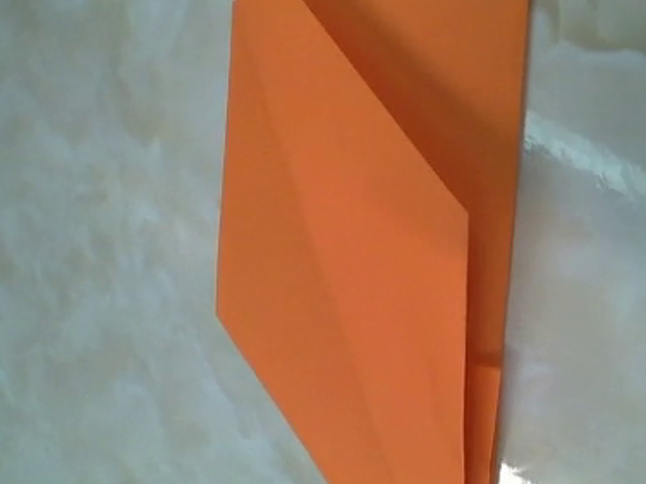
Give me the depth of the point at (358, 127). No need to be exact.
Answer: about 18 centimetres
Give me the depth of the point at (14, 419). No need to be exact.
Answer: about 29 centimetres
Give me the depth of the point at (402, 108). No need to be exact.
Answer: about 18 centimetres
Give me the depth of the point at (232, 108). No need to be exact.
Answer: about 22 centimetres
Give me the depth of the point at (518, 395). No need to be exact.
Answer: about 17 centimetres
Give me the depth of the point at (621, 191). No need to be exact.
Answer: about 15 centimetres
